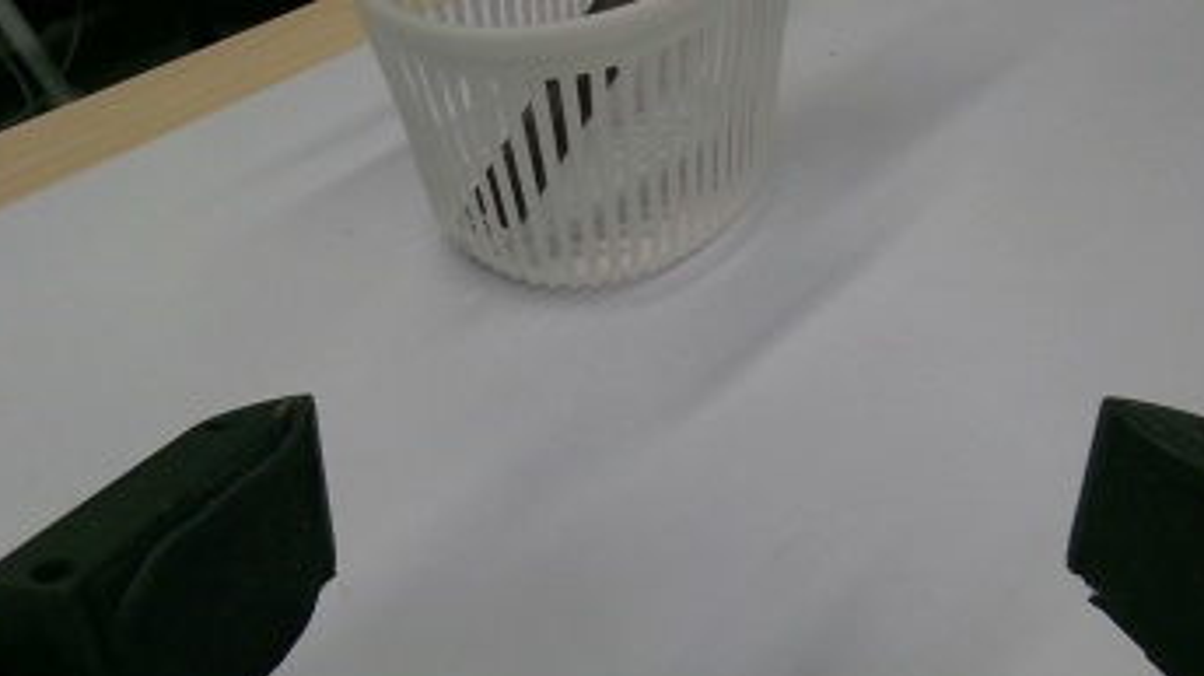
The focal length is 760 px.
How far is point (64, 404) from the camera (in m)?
0.230
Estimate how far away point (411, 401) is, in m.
0.227
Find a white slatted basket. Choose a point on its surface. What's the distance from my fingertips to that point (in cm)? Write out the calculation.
Where the fingertips would meet: at (715, 434), depth ≈ 11.2 cm
White slatted basket: at (589, 117), depth ≈ 19.8 cm
Forward = object depth - fingertip depth = 19.8 - 11.2 = 8.6 cm
Right of the fingertips ≈ -2.5 cm
Down from the fingertips ≈ -8.1 cm
Straight-line distance = sqrt(forward^2 + right^2 + down^2) = sqrt(8.6^2 + (-2.5)^2 + (-8.1)^2) = 12.1 cm
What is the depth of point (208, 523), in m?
0.069
